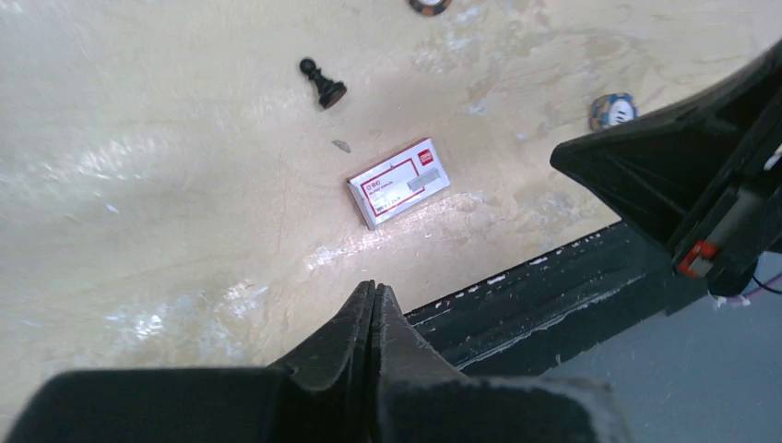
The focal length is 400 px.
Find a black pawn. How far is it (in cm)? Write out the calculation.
Location: (332, 89)
Opposite edges: (300, 62), (337, 100)
Size in pixels = √((337 - 300)² + (100 - 62)²) = 53 px
Real size ≈ 3.3 cm
Distance = focal length × real size / size in pixels = 400 × 3.3 / 53 = 24.9 cm
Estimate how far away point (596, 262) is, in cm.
37.9
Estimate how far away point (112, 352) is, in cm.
25.1
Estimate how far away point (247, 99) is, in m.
0.251
